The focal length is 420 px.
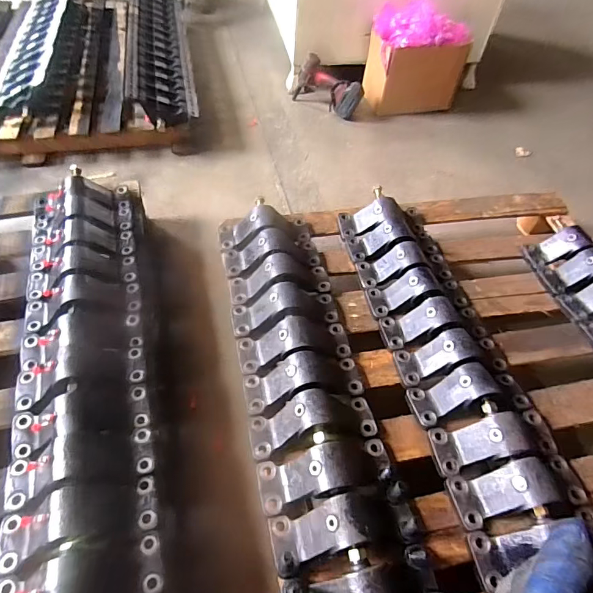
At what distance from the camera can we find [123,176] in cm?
138.8

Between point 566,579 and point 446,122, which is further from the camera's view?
point 446,122

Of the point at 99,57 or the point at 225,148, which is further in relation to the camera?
the point at 99,57

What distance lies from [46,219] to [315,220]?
2.184 feet

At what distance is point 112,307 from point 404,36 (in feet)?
4.454

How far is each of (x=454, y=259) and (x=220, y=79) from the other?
1.353 metres

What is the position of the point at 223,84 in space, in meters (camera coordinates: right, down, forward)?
(-0.315, -0.913, 1.790)

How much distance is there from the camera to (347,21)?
1.602 metres

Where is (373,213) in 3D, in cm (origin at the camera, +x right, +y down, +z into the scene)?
(19.3, -21.0, 104.4)

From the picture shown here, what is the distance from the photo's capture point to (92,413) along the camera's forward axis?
2.303 feet

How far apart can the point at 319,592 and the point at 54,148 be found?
145.3 centimetres

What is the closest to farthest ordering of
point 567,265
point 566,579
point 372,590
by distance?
point 566,579
point 372,590
point 567,265

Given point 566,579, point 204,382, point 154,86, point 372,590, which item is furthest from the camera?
point 154,86

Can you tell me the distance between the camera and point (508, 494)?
0.660 m

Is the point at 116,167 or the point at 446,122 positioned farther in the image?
the point at 446,122

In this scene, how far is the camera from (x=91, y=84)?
1.549 metres

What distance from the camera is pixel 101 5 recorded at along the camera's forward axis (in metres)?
2.088

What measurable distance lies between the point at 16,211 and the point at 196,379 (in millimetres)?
661

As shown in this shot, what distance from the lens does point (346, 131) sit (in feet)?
5.420

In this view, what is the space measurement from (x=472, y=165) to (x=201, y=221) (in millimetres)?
989

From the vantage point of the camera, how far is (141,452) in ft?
2.270

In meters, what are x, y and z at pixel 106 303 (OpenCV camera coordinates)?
(-0.391, 0.014, 0.855)

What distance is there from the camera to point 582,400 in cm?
83.9
